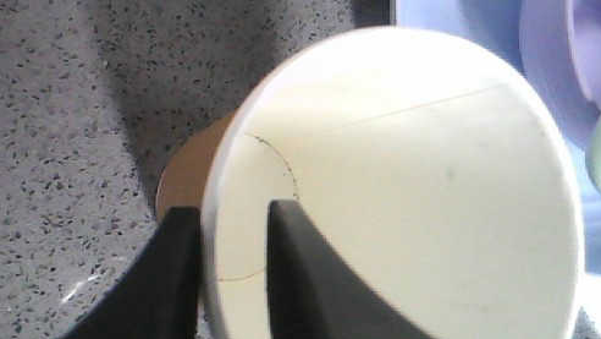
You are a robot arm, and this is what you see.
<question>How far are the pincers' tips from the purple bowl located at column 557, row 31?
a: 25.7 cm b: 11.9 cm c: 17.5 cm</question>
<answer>c: 17.5 cm</answer>
